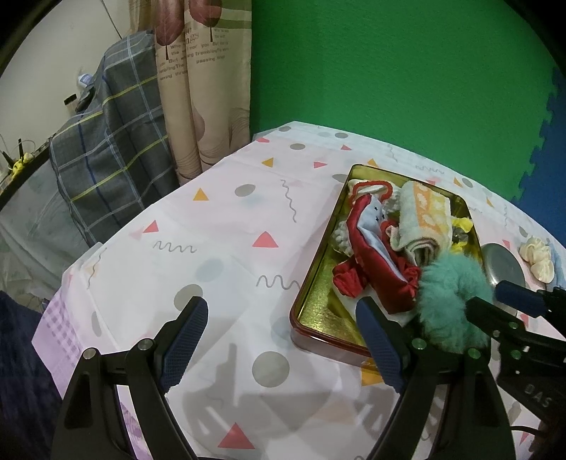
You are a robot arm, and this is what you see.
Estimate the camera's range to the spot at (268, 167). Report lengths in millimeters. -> 360mm
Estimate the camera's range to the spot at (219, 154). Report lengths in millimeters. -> 465mm
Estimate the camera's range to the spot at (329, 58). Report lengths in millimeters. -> 373mm
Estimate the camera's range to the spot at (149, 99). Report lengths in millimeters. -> 485mm
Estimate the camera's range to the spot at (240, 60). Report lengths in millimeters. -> 387mm
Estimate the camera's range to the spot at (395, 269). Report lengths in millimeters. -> 128mm
